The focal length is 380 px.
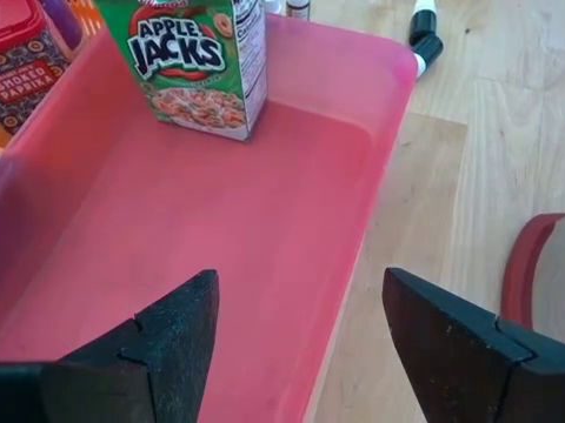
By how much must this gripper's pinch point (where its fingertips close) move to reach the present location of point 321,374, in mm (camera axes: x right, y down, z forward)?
(17, 68, 95)

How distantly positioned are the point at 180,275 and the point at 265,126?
0.119 meters

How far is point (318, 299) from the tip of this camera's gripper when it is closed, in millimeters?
116

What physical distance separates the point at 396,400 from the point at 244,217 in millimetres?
133

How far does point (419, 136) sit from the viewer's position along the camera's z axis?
10.50 inches

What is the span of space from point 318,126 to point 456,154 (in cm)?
9.4

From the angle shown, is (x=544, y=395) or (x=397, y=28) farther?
(x=397, y=28)

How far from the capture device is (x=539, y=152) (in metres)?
0.260

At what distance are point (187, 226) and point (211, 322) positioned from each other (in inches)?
6.07

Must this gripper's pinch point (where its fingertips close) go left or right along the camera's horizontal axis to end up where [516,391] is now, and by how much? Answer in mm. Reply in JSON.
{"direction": "right", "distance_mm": 31}

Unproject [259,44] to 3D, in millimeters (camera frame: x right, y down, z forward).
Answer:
(-14, -97, 221)

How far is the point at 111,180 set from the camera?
0.833 feet

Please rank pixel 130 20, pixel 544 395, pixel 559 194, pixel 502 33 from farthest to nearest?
1. pixel 502 33
2. pixel 559 194
3. pixel 130 20
4. pixel 544 395

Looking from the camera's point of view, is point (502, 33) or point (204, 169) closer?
point (204, 169)

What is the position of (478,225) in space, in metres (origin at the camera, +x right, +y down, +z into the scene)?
(0.120, 0.008, 0.239)

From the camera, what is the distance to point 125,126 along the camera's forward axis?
0.266 m

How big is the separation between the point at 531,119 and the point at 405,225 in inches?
4.91

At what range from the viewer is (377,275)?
22.7 centimetres

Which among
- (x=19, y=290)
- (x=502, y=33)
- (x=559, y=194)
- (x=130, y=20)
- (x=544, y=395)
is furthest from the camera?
(x=502, y=33)

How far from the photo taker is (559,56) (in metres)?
0.294

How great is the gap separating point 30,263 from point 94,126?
95 millimetres

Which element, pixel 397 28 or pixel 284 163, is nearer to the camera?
pixel 284 163

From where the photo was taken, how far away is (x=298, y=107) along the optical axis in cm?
27.6

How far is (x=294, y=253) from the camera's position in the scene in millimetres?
233

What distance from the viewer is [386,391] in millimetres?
201

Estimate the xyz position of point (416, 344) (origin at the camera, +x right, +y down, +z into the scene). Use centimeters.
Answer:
(3.0, 3.1, 8.8)

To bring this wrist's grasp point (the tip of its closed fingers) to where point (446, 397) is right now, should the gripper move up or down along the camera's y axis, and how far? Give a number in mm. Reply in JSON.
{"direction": "down", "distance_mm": 17}
